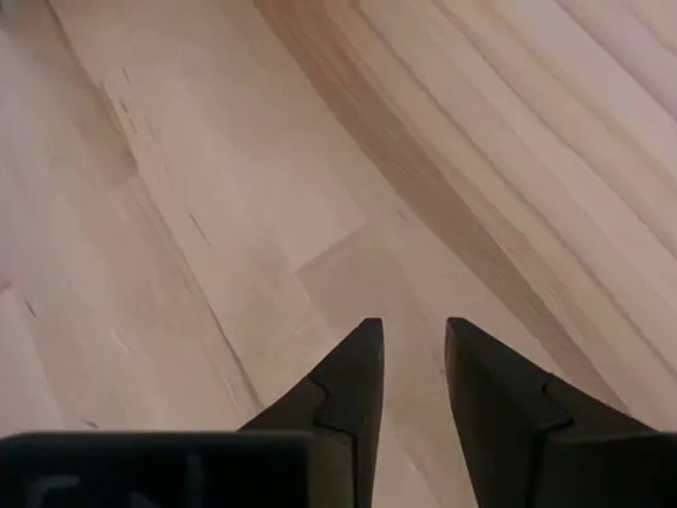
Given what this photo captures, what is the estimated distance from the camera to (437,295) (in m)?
0.221

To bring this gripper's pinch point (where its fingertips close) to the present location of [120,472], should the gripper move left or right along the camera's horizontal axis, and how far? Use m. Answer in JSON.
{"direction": "left", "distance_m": 0.036}

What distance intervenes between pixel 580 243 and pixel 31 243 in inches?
11.73

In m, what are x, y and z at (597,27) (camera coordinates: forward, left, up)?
(0.245, -0.146, 0.128)

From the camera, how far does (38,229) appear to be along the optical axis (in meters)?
0.275

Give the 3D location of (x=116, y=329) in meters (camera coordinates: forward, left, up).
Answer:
(0.249, 0.115, -0.040)

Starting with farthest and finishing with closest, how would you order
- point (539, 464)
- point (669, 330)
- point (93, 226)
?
point (93, 226) > point (669, 330) > point (539, 464)

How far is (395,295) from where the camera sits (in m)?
0.225

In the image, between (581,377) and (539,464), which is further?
(581,377)

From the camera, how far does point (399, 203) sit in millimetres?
238

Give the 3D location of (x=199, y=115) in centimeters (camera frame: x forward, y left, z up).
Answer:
(27.6, 8.1, 8.1)

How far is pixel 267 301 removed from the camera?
0.778ft

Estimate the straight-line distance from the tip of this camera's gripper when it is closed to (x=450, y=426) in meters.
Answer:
0.118

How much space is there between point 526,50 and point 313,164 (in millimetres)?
136

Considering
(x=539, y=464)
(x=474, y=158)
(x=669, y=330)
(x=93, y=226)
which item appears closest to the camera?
(x=539, y=464)

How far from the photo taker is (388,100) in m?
0.256

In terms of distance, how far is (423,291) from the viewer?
0.223 meters

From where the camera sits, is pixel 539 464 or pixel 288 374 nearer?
pixel 539 464

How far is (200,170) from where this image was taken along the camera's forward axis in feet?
0.872

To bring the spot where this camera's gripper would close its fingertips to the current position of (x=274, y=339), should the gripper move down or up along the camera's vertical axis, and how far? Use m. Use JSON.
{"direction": "down", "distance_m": 0.023}

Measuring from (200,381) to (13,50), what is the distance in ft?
0.846

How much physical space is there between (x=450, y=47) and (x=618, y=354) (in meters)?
0.187

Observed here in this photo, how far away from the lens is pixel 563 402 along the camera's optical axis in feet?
0.207

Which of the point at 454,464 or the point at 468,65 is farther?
the point at 468,65

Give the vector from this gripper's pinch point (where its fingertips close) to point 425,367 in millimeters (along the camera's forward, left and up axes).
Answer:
(106, -21, -34)

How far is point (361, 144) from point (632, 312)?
0.160 metres

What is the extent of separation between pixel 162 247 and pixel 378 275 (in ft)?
0.391
